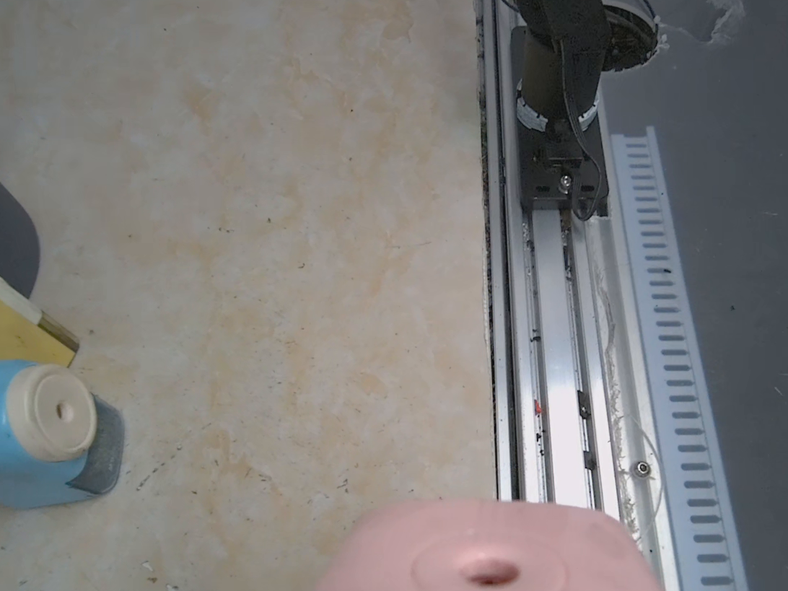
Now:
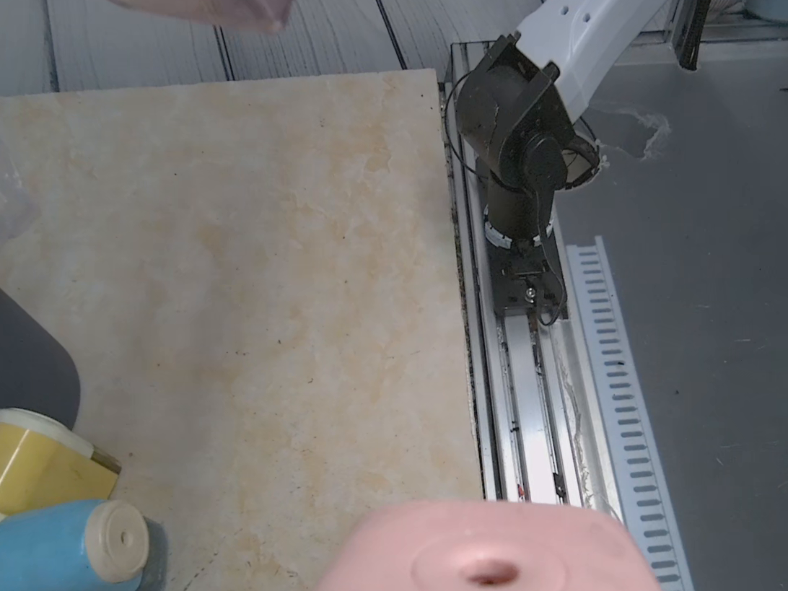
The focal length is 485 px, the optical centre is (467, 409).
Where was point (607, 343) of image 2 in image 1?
[653, 247]
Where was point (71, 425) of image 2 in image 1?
[22, 290]
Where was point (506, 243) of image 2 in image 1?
[540, 124]
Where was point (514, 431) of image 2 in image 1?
[535, 341]
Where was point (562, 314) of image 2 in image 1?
[601, 211]
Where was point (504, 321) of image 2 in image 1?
[531, 215]
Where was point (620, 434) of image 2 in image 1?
[660, 351]
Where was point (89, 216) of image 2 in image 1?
[64, 69]
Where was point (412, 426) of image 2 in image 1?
[416, 324]
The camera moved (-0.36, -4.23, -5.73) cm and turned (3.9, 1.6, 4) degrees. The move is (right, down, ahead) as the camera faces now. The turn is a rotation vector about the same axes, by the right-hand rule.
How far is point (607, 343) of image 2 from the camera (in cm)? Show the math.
Match in image 1: (653, 247)
Lens distortion: small, but non-square pixels can throw off triangulation
Depth by eye ≈ 43.7 cm
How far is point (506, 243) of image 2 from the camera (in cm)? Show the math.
Match in image 1: (540, 124)
Lens distortion: small, but non-square pixels can throw off triangulation
Depth by eye ≈ 46.6 cm
